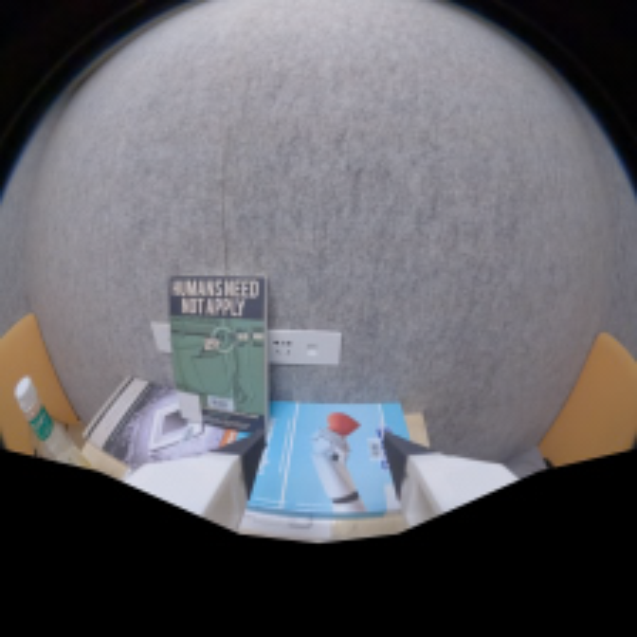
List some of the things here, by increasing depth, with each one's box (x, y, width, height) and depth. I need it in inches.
- blue book: [247, 401, 163, 117], 10.8 in
- green book: [171, 276, 99, 156], 11.4 in
- white power outlet: [267, 330, 74, 34], 13.0 in

